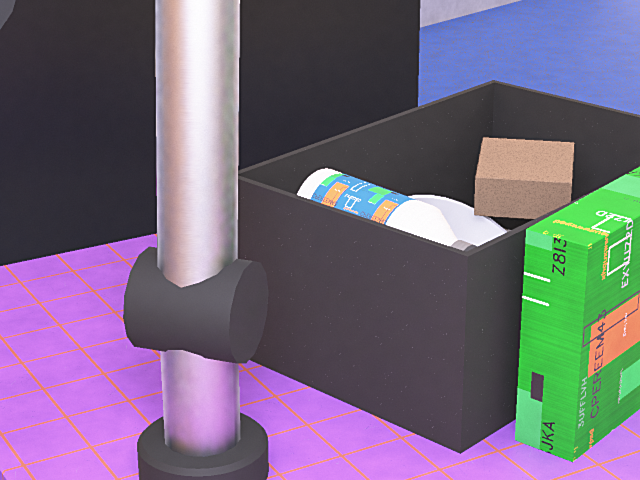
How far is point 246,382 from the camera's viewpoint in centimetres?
127.5

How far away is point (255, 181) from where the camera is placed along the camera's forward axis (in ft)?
4.089

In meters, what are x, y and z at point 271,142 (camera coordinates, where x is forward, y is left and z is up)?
(1.916, 0.063, 0.127)

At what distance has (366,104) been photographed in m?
1.970

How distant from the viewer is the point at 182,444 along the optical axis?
43.12 inches

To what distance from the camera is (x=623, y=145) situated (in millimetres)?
1423

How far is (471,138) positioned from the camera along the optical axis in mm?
1505

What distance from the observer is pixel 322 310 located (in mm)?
1227

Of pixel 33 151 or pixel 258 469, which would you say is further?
pixel 33 151

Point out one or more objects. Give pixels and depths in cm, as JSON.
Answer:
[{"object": "box", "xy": [522, 177], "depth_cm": 132.3}]

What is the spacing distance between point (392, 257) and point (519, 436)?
17.8 cm

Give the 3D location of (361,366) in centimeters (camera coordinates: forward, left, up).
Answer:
(121.4, -3.4, -10.4)

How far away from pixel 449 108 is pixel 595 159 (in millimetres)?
152

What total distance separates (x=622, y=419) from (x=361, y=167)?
1.147 feet

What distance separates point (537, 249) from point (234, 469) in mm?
280

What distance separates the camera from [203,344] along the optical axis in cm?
104.7

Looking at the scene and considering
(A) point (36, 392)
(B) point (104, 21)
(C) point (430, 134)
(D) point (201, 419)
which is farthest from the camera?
(B) point (104, 21)

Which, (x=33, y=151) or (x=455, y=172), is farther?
(x=33, y=151)
